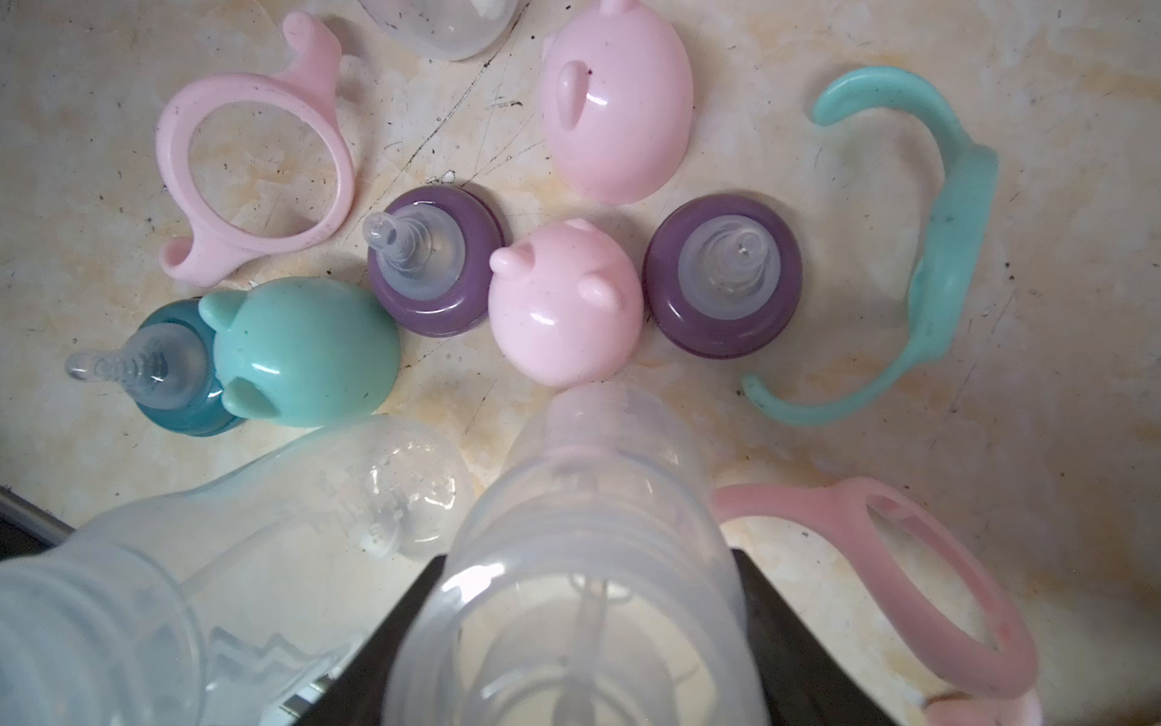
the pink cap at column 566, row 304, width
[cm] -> approx. 6.0cm
